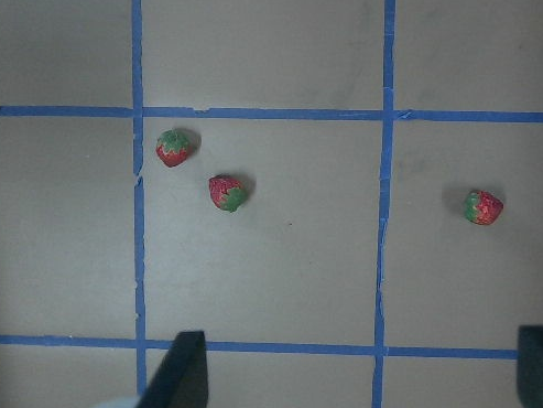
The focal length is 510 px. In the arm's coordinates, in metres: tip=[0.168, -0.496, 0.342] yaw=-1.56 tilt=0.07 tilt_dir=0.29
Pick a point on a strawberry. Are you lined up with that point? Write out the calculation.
Strawberry: pixel (228, 193)
Spot straight below the gripper: (343, 202)
Offset right in the image: about -0.106 m
Offset up in the image: about 0.014 m
Image right, in the arm's axes = (cos(yaw), sin(yaw)) = (cos(-1.56), sin(-1.56)) = (0.011, -1.000)
Image up, in the arm's axes = (-sin(yaw), cos(yaw)) = (1.000, 0.011)
Move = offset right * image right + offset up * image up = -0.106 * (0.011, -1.000) + 0.014 * (1.000, 0.011) = (0.013, 0.106) m
New position = tip + move = (0.168, -0.496) + (0.013, 0.106) = (0.181, -0.390) m
Length of the move = sqrt(0.013^2 + 0.106^2) = 0.107 m
Lined up (within 0.02 m)? 0.107 >= 0.02, so no
